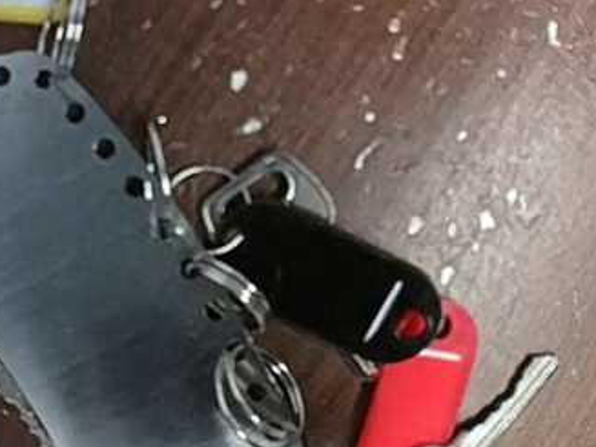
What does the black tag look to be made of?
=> It looks like it is made of plastic.
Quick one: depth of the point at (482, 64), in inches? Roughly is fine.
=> 5 inches
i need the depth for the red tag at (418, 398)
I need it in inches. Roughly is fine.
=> 5 inches
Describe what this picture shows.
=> A grey plate with holes along its edge holds several metal rings, with keys and black and red tags lying on a brown, white-flecked surface.
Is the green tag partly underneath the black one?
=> The tag partly underneath the black one is red, not green.
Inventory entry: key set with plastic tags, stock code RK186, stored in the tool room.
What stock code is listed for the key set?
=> The stock code listed is RK186.
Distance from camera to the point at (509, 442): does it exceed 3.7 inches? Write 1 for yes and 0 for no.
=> 1
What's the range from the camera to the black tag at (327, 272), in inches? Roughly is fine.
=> 5 inches
